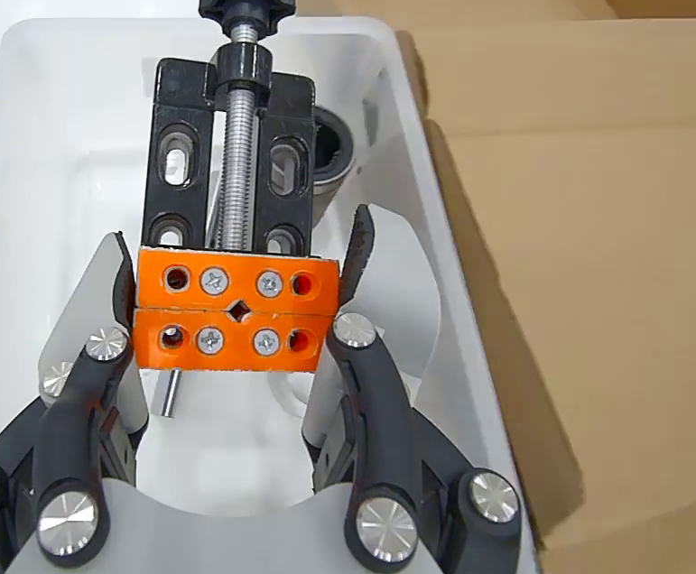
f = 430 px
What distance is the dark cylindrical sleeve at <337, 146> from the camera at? 22.9 cm
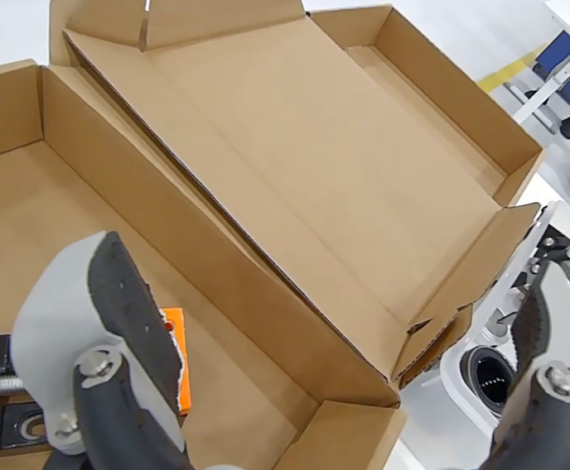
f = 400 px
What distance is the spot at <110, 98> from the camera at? 28.0 cm
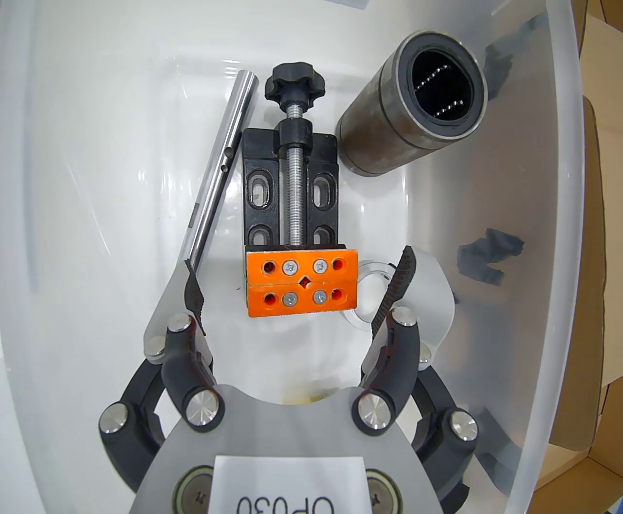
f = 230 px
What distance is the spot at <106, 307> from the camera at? 14.7 cm
